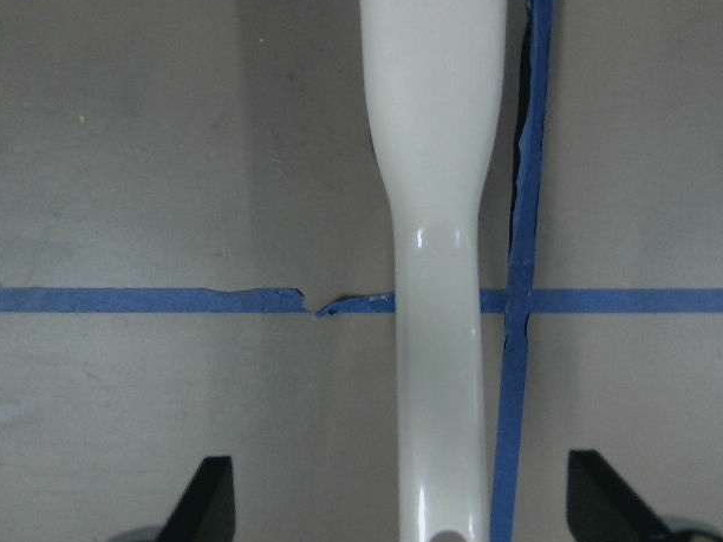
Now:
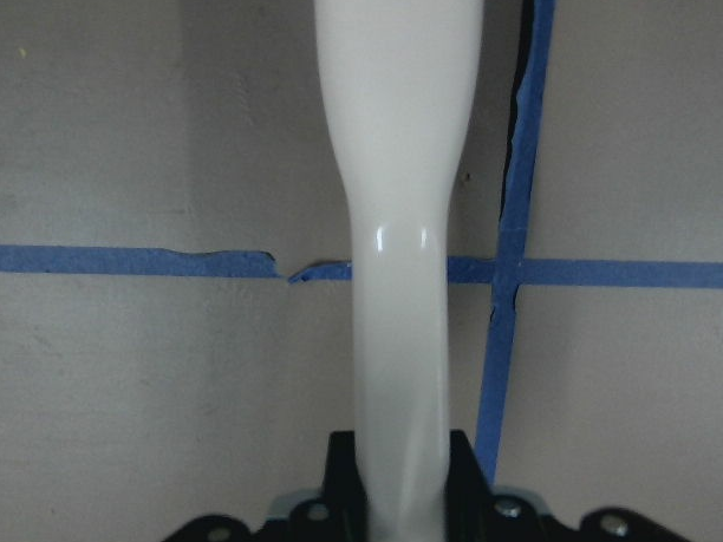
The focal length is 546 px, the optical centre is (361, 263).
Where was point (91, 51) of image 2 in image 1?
[141, 115]
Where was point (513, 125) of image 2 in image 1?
[517, 169]
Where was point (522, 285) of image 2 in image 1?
[532, 313]
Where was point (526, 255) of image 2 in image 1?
[535, 286]
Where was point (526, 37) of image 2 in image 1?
[525, 91]
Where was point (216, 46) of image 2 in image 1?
[251, 108]
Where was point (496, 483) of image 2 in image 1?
[516, 506]
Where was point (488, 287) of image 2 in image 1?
[501, 316]
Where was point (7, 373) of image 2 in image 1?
[57, 407]
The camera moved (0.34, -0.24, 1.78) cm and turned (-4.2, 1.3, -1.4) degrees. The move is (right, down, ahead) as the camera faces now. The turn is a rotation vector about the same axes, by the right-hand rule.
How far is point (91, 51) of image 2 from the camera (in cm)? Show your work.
Same point in image 1: (141, 115)
Lens distortion: small
With the camera's turn undone = (141, 115) rotated by (4.2, -1.3, 1.4) degrees = (125, 64)
Parallax in x = 125 − 91 = 34 px
Pixels from centre = 125 − 361 = -236 px
Depth = (focal length × move right − pixels from centre × move ahead) / parallax = (546 × 0.34 − (-236) × 1.78) / 34 = (185.64 − (-420.08)) / 34 = 605.72 / 34 = 17.8 cm
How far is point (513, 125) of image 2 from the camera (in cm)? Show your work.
Same point in image 1: (517, 169)
Lens distortion: small
With the camera's turn undone = (517, 169) rotated by (4.2, -1.3, 1.4) degrees = (509, 132)
Parallax in y = 132 − 125 = 7 px, too small to triangulate
Depth by eye ≈ 18.1 cm
